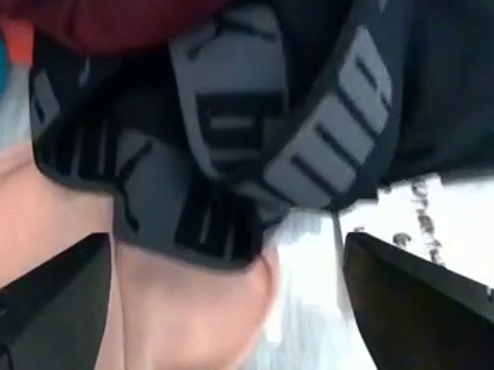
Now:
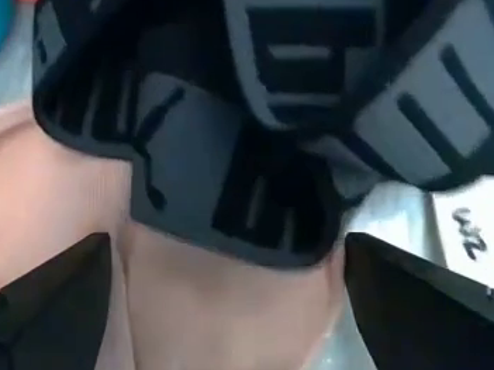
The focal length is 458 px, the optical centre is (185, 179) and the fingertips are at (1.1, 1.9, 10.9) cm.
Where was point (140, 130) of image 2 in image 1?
[120, 172]
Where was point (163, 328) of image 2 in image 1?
[138, 324]
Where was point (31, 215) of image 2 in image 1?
[30, 240]
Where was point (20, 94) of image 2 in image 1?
[14, 140]
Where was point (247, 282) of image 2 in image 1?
[200, 284]
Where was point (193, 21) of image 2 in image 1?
[158, 95]
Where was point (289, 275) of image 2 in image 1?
[230, 278]
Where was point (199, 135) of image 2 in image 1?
[164, 178]
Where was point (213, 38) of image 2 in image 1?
[173, 108]
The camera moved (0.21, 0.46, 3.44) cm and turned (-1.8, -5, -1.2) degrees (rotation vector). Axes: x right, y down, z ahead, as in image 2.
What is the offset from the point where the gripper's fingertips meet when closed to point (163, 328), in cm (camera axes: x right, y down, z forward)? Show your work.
In image 1: (138, 324)
Lens distortion: small
With the camera's turn undone = (138, 324) rotated by (1.8, 5, 1.2) degrees = (176, 307)
Shift in y = 307 − 328 = -21 px
Pixels from centre = 307 − 179 = 128 px
Depth = (focal length × move down − pixels from centre × move ahead) ÷ shift = (458 × 0.46 − 128 × 3.44) ÷ (-21) = (210.68 − 440.32) ÷ (-21) = -229.64 ÷ (-21) = 10.9 cm
Right of the camera = (x − centre x) × depth ÷ focal length = (163 − 185) × 10.9 ÷ 458 = -0.5 cm
Down from the camera = (y − centre y) × depth ÷ focal length = (328 − 179) × 10.9 ÷ 458 = 3.5 cm
Offset = (right, down, depth) − fingertips = (-0.5, 3.5, 10.9) − (1.1, 1.9, 10.9) = (-1.6, 1.6, 0.0) cm
Between the fingers? maybe
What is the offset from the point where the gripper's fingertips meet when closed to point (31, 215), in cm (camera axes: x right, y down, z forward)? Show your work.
In image 1: (30, 240)
Lens distortion: small
With the camera's turn undone = (30, 240) rotated by (1.8, 5, 1.2) degrees = (73, 221)
Shift in x = 73 − 31 = 42 px
Pixels from centre = 73 − 185 = -112 px
Depth = (focal length × move right − pixels from centre × move ahead) ÷ shift = (458 × 0.21 − (-112) × 3.44) ÷ 42 = (96.18 − (-385.28)) ÷ 42 = 481.46 ÷ 42 = 11.5 cm
Right of the camera = (x − centre x) × depth ÷ focal length = (31 − 185) × 11.5 ÷ 458 = -3.9 cm
Down from the camera = (y − centre y) × depth ÷ focal length = (215 − 179) × 11.5 ÷ 458 = 0.9 cm
Offset = (right, down, depth) − fingertips = (-3.9, 0.9, 11.5) − (1.1, 1.9, 10.9) = (-5.0, -1.0, 0.6) cm
Between the fingers? maybe
